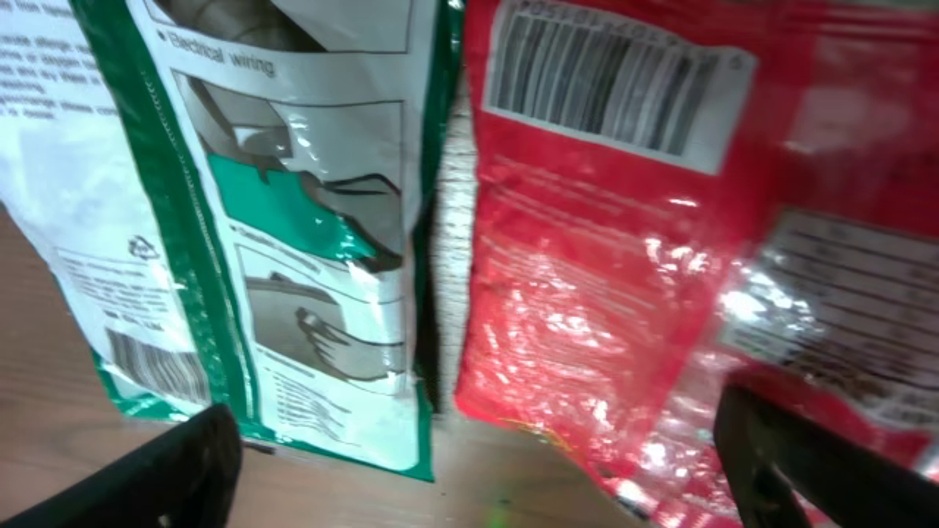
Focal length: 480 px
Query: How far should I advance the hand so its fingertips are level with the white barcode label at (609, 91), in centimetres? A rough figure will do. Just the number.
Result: 1
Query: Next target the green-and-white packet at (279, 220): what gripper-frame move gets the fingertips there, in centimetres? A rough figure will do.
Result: left 4, up 3, forward 3
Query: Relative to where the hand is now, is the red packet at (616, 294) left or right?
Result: right
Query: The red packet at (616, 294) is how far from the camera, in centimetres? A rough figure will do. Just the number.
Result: 9
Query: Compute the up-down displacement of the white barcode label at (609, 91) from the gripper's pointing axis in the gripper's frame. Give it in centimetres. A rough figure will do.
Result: up 6
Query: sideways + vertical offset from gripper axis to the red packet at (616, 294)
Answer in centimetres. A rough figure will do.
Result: right 3, up 3
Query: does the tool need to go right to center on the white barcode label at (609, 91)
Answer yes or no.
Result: yes
